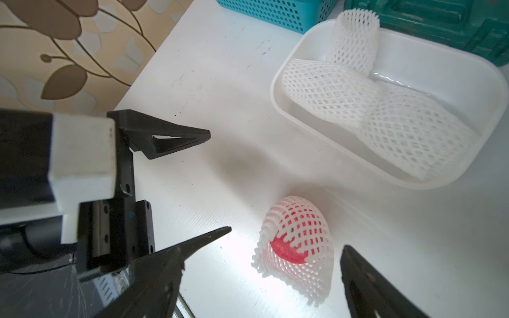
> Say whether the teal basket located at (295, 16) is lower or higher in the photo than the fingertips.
The teal basket located at (295, 16) is higher in the photo.
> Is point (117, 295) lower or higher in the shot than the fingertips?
In the shot, point (117, 295) appears lower than the fingertips.
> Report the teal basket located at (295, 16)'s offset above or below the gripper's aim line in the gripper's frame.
Go 6 in up.
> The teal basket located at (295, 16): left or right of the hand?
Right, that's it.
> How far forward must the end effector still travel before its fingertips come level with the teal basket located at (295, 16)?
The teal basket located at (295, 16): 13 in.
